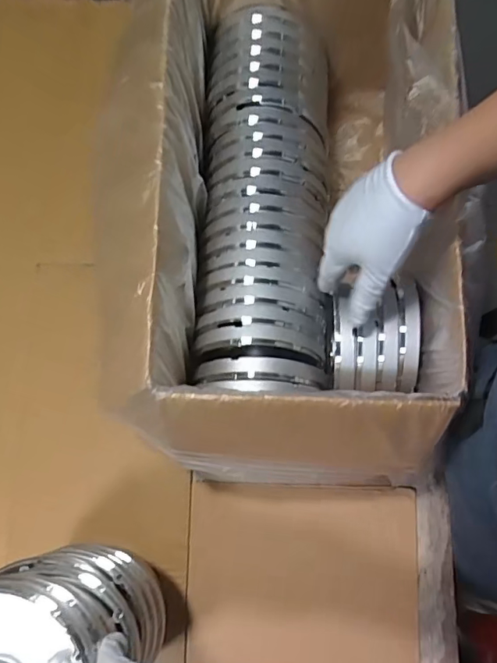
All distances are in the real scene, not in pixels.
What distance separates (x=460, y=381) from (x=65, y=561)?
35.5 centimetres

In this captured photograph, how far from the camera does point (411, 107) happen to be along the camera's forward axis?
18.31 inches

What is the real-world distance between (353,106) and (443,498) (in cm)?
48.5

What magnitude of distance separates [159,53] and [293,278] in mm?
224

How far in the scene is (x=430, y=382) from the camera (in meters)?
0.440

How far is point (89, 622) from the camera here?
0.330 meters

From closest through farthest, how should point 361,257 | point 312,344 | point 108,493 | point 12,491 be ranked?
point 361,257 < point 312,344 < point 108,493 < point 12,491

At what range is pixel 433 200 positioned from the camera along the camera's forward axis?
366 millimetres

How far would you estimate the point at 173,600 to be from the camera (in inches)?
20.11

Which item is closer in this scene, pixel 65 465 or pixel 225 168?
pixel 225 168

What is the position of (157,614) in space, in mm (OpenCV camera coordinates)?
(-82, 257, 425)

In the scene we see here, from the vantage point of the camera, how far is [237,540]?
53.9 centimetres

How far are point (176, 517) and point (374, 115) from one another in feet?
1.757

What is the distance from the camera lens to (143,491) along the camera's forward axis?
54.5cm

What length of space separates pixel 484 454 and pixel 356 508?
0.662 ft

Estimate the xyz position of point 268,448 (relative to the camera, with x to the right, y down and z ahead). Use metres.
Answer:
(0.018, 0.106, 0.433)

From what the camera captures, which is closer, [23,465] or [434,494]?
[434,494]

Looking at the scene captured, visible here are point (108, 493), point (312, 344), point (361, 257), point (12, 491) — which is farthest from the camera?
point (12, 491)

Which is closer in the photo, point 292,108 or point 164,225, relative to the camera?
point 164,225

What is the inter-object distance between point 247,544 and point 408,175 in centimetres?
40.8

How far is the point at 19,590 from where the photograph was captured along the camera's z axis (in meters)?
0.326

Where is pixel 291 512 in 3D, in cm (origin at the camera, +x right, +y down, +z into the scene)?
(4.9, 20.8, 54.3)

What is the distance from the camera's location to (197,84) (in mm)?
545
